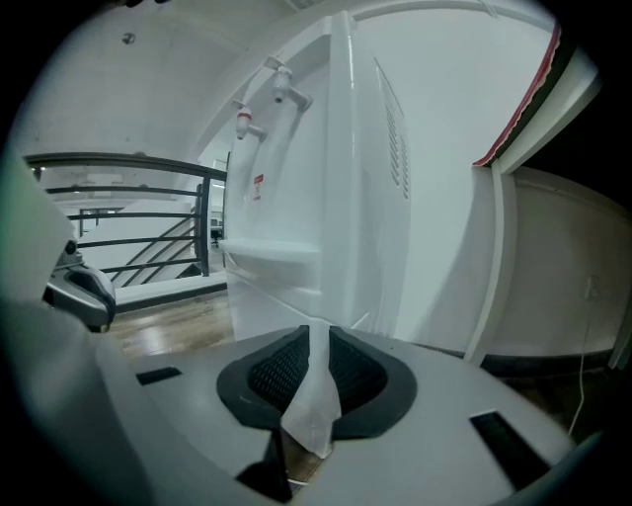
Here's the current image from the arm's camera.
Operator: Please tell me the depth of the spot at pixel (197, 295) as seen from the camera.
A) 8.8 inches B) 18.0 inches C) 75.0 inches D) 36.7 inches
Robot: D
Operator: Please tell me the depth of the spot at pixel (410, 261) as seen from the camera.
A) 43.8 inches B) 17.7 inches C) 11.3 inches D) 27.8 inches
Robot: B
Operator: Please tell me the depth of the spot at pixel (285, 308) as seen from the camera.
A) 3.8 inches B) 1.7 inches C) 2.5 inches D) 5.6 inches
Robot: D
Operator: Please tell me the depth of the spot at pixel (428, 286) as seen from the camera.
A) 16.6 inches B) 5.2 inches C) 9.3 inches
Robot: A
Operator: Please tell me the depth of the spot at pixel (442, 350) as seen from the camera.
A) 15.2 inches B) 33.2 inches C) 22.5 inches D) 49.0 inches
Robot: A
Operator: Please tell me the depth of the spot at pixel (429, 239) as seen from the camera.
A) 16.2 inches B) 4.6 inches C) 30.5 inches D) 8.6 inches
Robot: A
